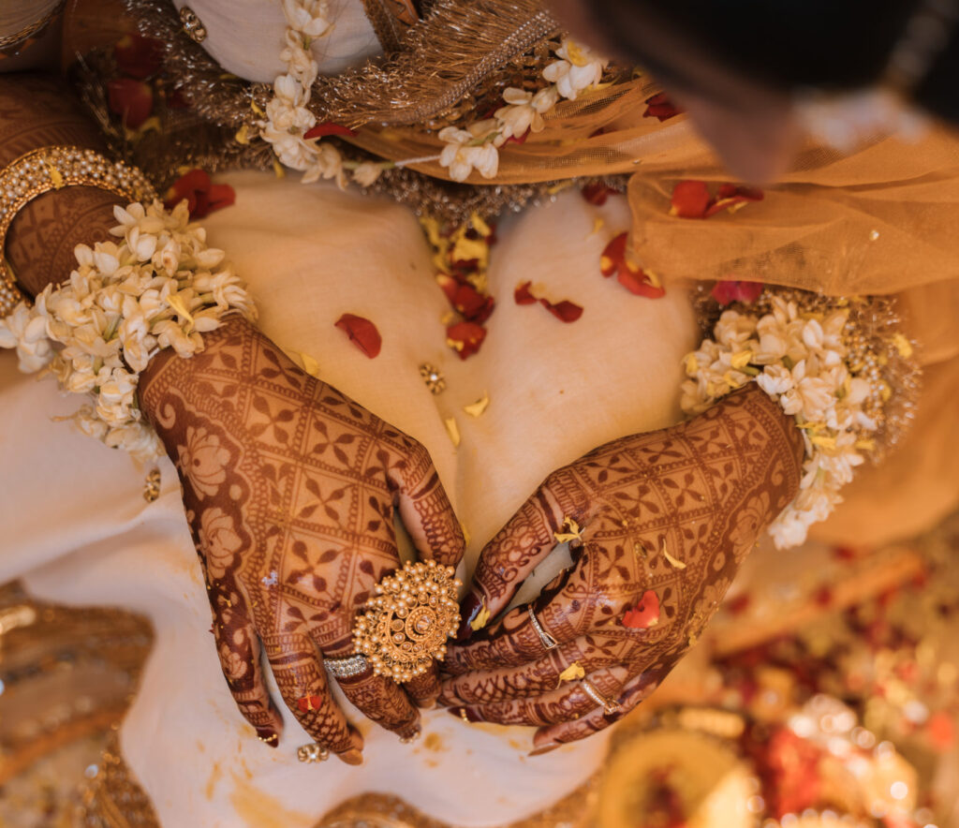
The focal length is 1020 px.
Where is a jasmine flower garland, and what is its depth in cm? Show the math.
Position in the image: (802, 391)
Endpoints: (765, 300), (848, 481)
Span in the image = √((848 - 765)² + (481 - 300)²) = 199 px
Physical span ≈ 7.8 cm
Distance = focal length × physical span / span in the image = 1020 × 7.8 / 199 = 40.0 cm
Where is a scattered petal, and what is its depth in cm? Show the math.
Position in the image: (628, 270)
Endpoints: (606, 244), (656, 299)
Span in the image = √((656 - 606)² + (299 - 244)²) = 74 px
Physical span ≈ 3.0 cm
Distance = focal length × physical span / span in the image = 1020 × 3.0 / 74 = 41.4 cm
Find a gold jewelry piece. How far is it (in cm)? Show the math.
Position in the image: (408, 620)
Endpoints: (375, 672), (443, 566)
Span in the image = √((443 - 375)² + (672 - 566)²) = 126 px
Physical span ≈ 4.3 cm
Distance = focal length × physical span / span in the image = 1020 × 4.3 / 126 = 34.8 cm
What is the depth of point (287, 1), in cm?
34.2
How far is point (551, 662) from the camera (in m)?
0.362
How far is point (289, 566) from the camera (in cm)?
33.6
